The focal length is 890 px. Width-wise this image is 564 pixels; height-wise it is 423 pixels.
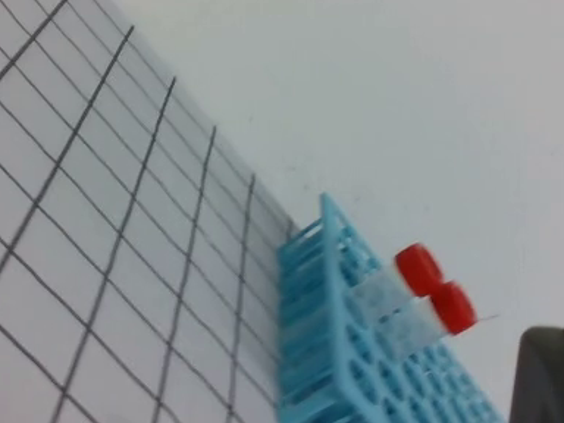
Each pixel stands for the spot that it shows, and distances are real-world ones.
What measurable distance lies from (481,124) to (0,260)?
1.387ft

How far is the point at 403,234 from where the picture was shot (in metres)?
0.726

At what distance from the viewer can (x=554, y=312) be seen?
0.763 metres

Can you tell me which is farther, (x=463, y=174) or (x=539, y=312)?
(x=539, y=312)

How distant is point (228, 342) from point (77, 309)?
129 millimetres

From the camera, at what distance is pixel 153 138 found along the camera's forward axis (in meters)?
0.557

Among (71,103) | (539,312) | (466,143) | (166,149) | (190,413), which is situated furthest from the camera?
(539,312)

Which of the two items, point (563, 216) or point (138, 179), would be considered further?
point (563, 216)

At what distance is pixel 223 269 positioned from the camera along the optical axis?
0.544 metres

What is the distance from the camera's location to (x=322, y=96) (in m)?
0.665

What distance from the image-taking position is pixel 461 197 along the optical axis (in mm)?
708

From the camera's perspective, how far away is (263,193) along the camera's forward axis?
690 millimetres

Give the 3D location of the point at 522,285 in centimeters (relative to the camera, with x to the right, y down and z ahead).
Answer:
(19.7, 6.0, 75.0)

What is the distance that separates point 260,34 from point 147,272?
25.1cm

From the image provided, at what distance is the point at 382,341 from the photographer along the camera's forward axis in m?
0.553

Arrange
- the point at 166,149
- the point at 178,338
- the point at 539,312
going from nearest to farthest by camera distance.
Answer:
the point at 178,338
the point at 166,149
the point at 539,312

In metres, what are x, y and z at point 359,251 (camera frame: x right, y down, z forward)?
(0.055, 0.029, 0.638)

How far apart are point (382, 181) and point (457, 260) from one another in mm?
98

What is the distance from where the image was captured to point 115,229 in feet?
1.477

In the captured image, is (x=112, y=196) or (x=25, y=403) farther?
(x=112, y=196)

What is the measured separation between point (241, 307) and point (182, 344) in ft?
0.301

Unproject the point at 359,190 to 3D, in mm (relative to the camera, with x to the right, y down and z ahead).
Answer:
(61, -17, 706)

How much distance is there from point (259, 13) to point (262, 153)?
112mm
